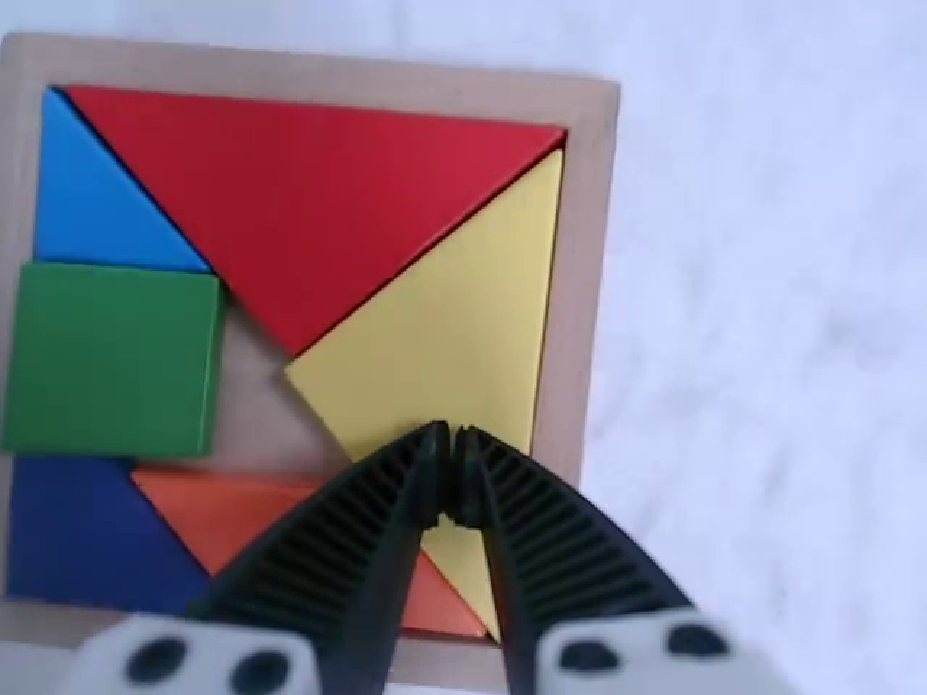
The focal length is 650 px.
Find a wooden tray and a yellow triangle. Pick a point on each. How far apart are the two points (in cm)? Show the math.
Wooden tray: pixel (594, 259), depth ≈ 12.8 cm
Yellow triangle: pixel (451, 326), depth ≈ 12.6 cm
Offset in the image plane ≈ 3.1 cm
Depth offset = 12.8 − 12.6 = 0.2 cm
Total distance = √(offset in the image plane² + depth offset²) = √(3.1² + 0.2²) = 3.1 cm
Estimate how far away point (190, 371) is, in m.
0.124
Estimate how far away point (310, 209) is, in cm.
12.5
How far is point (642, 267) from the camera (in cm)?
13.2
